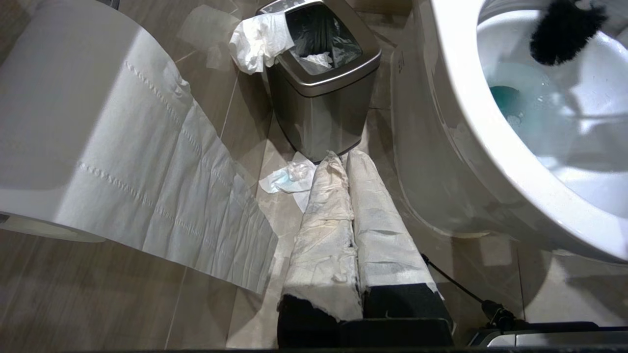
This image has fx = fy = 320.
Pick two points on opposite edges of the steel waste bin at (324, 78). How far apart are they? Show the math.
Physical size ~ 21.6 cm
Edges: (267, 84), (376, 74)
Size in pixels = sqrt((376 - 267)**2 + (84 - 74)**2) = 109 px
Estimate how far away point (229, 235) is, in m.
0.314
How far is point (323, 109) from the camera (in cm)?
60.3
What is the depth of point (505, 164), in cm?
34.2
